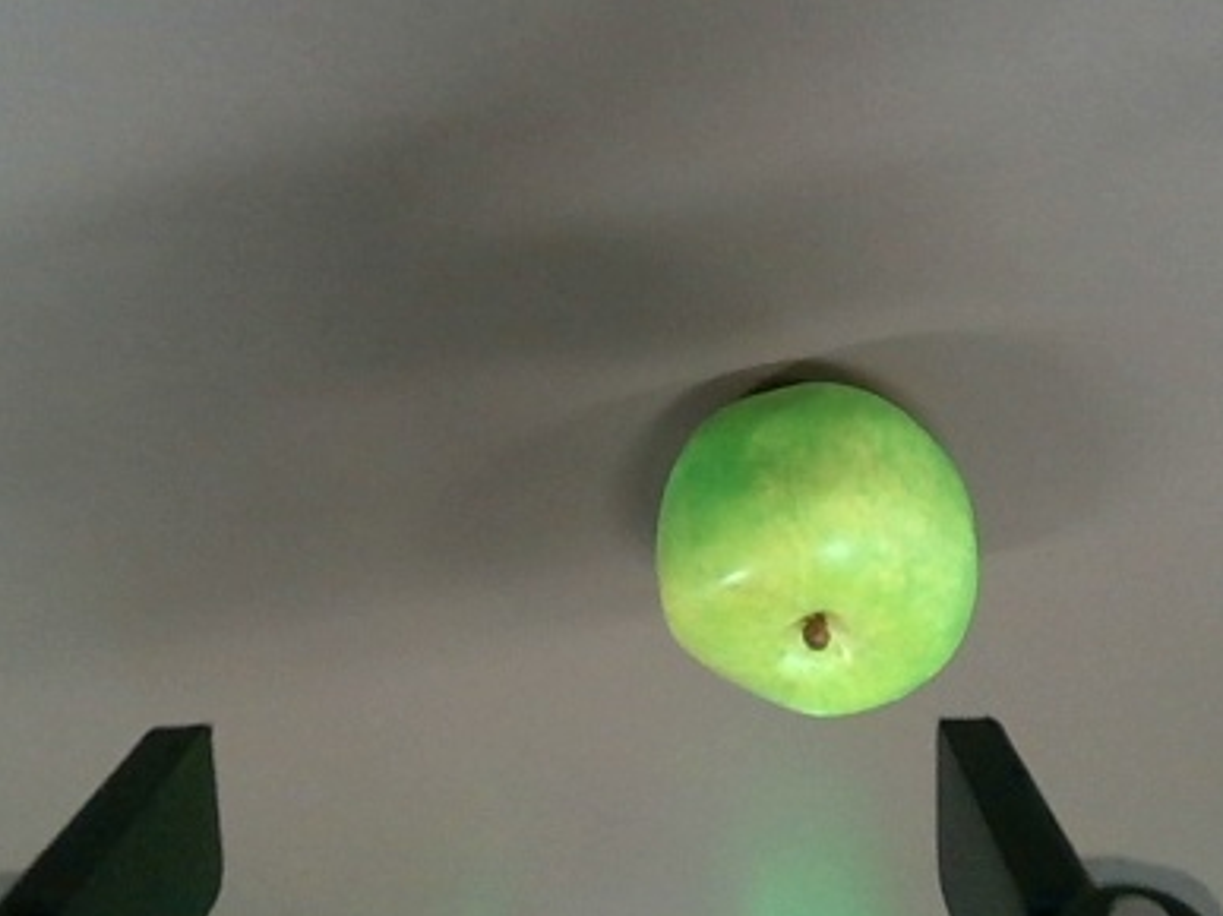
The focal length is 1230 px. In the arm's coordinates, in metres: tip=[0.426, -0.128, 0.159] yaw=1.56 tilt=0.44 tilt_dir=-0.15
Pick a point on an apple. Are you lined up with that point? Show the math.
Apple: at (816, 516)
Spot straight below the gripper: (649, 189)
Gap right in the image ≈ 0.041 m
Gap up in the image ≈ -0.055 m
Image right, in the arm's axes = (cos(yaw), sin(yaw)) = (cos(1.56), sin(1.56)) = (0.011, 1.000)
Image up, in the arm's axes = (-sin(yaw), cos(yaw)) = (-1.000, 0.011)
Move = gap right × image right + gap up × image up = 0.041 × (0.011, 1.000) + (-0.055) × (-1.000, 0.011) = (0.055, 0.040) m
New position = tip + move = (0.426, -0.128) + (0.055, 0.040) = (0.481, -0.088) m
Length of the move = √(0.055² + 0.040²) = 0.068 m
Lined up (within 0.02 m)? 0.068 ≥ 0.02, so no
